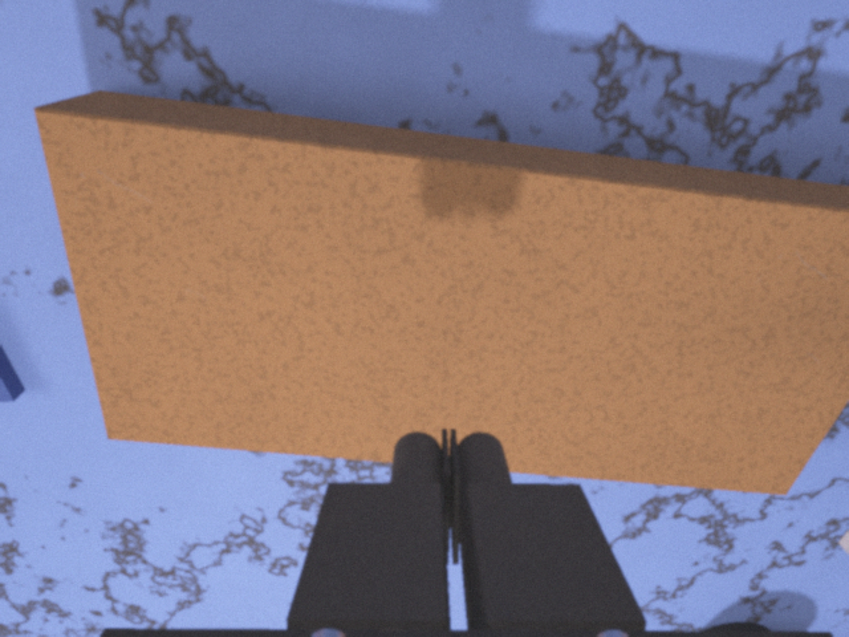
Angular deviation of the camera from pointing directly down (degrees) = 30
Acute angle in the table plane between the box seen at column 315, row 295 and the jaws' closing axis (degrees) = 7
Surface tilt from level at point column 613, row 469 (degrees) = 0
